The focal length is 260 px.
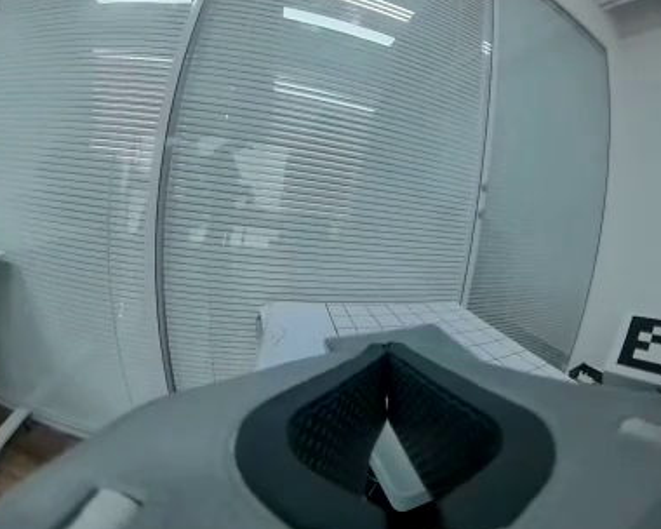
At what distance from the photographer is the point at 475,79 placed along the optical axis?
0.715 m

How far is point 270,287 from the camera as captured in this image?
83.4 cm

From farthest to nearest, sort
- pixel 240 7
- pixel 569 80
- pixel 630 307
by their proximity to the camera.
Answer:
1. pixel 630 307
2. pixel 569 80
3. pixel 240 7

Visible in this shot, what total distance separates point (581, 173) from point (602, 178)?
25.2 cm

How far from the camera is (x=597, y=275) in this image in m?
1.083

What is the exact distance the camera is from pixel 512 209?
874 millimetres

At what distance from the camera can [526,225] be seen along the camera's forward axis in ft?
2.971

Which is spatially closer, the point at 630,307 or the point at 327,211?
the point at 327,211

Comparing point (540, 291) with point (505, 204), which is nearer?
point (505, 204)

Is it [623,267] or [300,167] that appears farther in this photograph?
[623,267]

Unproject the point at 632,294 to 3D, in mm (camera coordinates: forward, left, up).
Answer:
(907, -1670, -273)

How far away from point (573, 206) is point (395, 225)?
0.989 m

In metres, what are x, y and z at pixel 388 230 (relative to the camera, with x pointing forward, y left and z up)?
(0.832, -0.187, 0.108)

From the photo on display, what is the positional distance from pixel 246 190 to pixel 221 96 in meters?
0.285

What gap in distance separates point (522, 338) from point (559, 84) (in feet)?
4.233

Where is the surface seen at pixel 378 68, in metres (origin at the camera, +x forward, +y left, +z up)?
(0.680, -0.126, 0.616)

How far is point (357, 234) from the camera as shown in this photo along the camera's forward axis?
822mm

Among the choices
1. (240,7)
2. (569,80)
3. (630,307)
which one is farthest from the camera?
(630,307)

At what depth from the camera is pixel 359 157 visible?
0.756 meters

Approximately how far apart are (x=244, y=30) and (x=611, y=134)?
1.902m

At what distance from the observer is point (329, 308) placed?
2.511 ft

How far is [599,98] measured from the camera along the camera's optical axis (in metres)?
0.789

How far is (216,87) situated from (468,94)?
84.9 cm
